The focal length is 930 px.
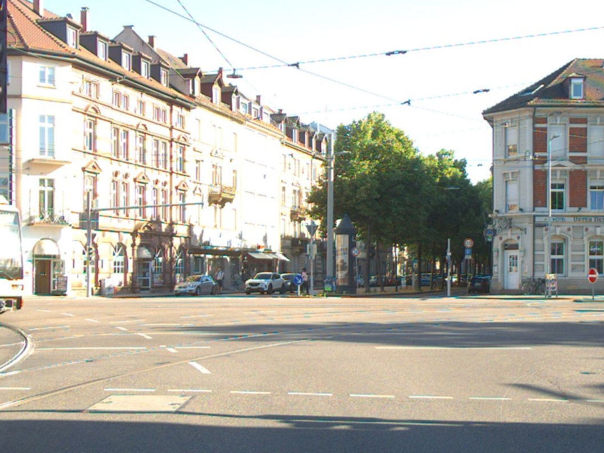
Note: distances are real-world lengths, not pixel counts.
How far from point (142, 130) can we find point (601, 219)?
33334mm

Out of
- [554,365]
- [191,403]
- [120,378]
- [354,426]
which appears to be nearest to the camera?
[354,426]

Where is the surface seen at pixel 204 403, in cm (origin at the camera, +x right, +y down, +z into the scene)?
(-102, 176, 967)

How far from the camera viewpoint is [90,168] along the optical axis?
61644 millimetres

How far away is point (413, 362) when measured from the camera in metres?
14.2

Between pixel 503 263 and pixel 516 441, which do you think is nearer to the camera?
pixel 516 441

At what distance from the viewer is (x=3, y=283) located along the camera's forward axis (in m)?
23.8

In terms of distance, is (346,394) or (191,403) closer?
(191,403)

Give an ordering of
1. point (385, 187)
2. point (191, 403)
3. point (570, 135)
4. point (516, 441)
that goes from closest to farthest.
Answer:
point (516, 441)
point (191, 403)
point (570, 135)
point (385, 187)

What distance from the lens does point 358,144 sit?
6825cm

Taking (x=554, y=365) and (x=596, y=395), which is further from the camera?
(x=554, y=365)

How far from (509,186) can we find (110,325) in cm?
4084

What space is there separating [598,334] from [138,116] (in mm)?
52895

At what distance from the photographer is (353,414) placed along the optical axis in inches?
367

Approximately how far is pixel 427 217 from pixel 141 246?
23189mm

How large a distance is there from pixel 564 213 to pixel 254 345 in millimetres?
43995

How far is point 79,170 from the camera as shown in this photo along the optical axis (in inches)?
2397

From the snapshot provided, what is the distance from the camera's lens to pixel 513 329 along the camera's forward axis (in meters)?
21.4

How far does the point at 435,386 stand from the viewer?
37.7ft

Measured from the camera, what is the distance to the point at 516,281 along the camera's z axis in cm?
5844

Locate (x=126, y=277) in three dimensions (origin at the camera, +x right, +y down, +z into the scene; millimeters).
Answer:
(-12600, 3537, 67167)

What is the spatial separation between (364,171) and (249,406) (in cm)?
5698

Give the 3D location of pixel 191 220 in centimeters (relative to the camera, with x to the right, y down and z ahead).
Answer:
(-908, -47, 7719)
